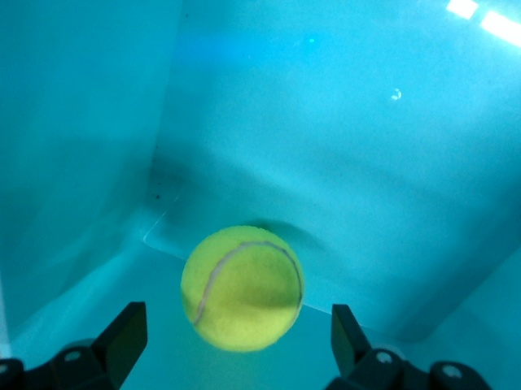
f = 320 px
Could you estimate how far the tennis ball at (241, 288) is from the fingertips of the gripper (inches)? Use a full sentence.
The tennis ball at (241, 288) sits 0.5 in from the gripper's fingertips.
